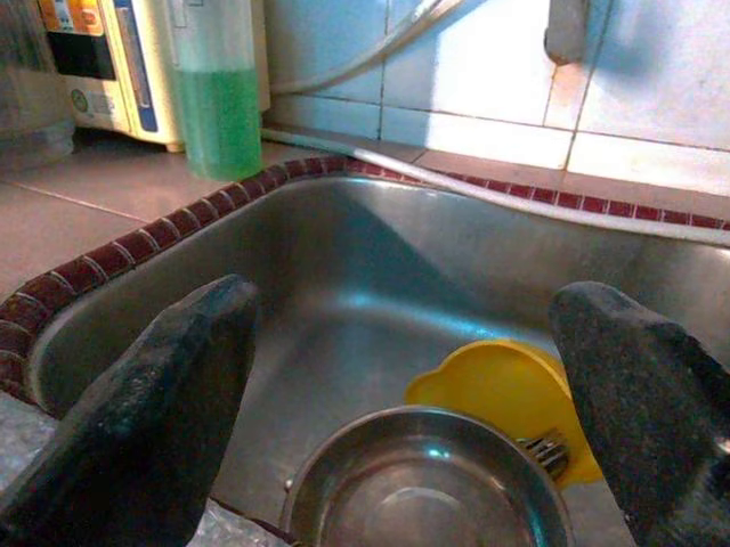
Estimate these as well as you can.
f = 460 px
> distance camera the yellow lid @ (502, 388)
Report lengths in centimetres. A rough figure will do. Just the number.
33
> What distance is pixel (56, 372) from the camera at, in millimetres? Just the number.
216
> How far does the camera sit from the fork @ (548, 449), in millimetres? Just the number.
311
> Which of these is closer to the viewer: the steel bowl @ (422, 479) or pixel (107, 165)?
steel bowl @ (422, 479)
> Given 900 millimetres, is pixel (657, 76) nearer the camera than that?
Yes.
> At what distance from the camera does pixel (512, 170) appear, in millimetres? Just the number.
433
